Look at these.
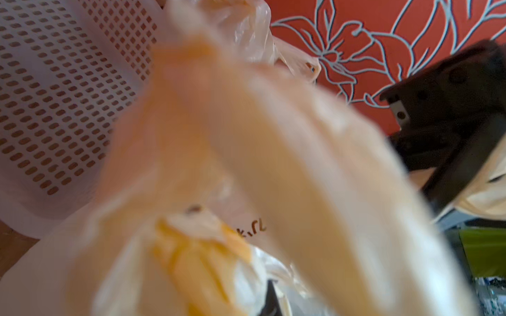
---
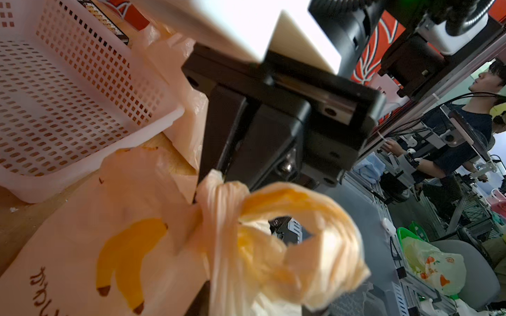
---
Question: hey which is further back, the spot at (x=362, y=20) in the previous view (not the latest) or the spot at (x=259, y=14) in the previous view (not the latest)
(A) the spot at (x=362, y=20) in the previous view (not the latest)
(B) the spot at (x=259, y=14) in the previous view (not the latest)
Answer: (A)

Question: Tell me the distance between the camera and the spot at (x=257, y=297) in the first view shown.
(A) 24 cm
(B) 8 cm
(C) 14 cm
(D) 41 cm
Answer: (B)

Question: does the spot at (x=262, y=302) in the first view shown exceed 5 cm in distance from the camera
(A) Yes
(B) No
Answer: (A)

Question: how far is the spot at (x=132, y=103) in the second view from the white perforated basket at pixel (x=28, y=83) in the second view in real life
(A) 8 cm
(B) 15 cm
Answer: (B)

